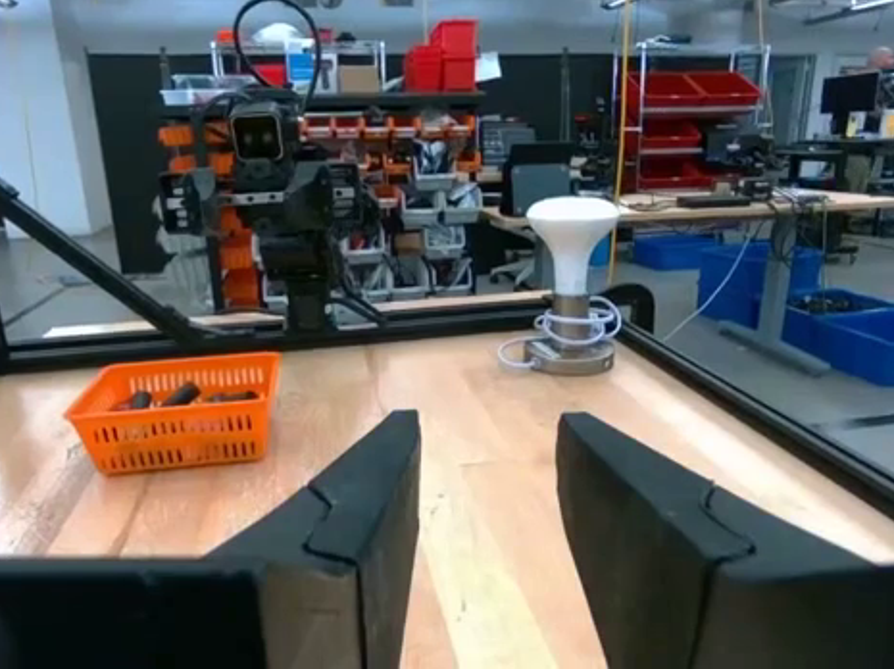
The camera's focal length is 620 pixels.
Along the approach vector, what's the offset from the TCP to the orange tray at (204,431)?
About 31.9 cm

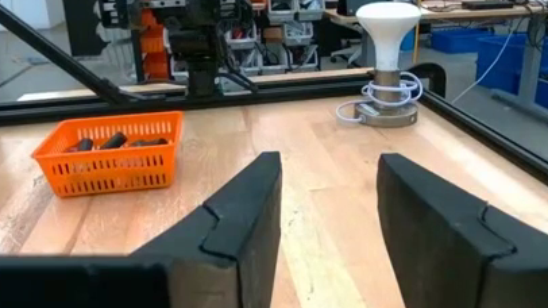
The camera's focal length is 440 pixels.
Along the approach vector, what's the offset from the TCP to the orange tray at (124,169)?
About 31.8 cm

